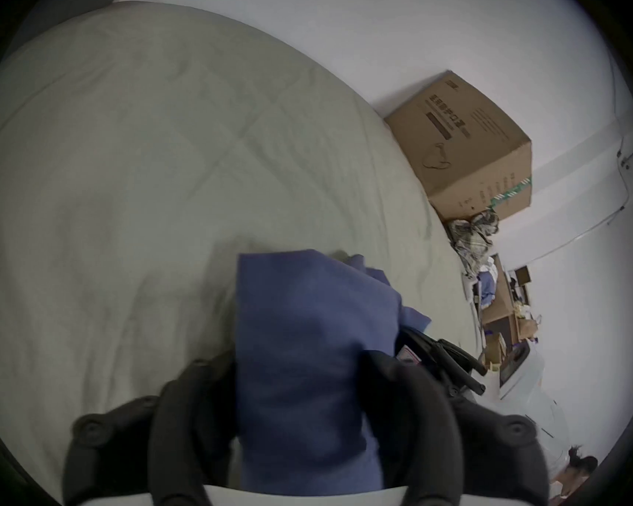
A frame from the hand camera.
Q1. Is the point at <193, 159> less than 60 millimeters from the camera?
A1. No

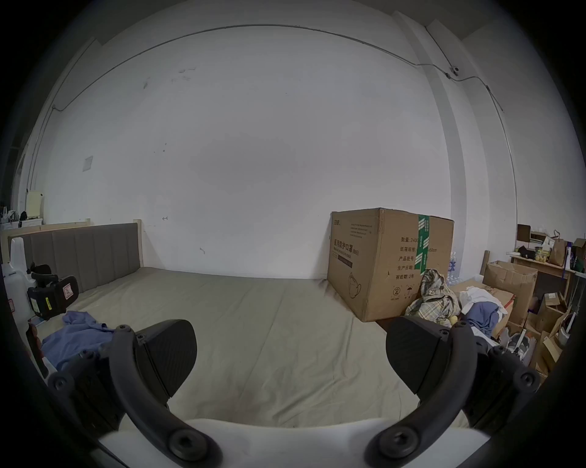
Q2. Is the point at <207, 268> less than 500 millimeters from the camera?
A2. No

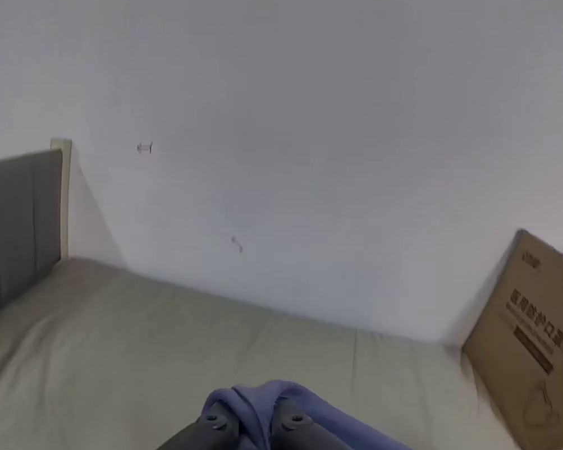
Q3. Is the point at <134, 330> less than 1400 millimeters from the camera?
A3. Yes

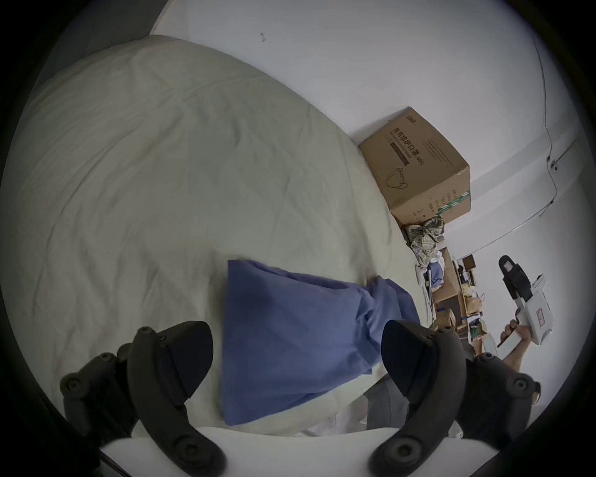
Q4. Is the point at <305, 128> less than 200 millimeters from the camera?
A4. No

